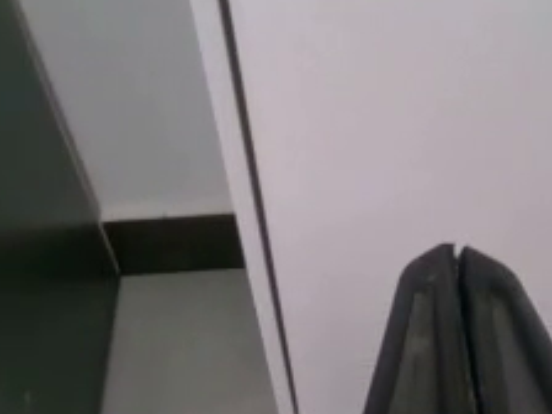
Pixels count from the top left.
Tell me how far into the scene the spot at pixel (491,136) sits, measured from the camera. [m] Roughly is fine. 0.38 m
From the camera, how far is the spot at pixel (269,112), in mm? 378 mm
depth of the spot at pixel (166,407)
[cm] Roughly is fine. 75 cm
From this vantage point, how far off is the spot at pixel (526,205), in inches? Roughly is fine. 16 in
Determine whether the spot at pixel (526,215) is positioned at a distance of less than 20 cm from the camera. no
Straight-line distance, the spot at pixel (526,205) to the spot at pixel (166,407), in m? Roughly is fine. 0.45 m
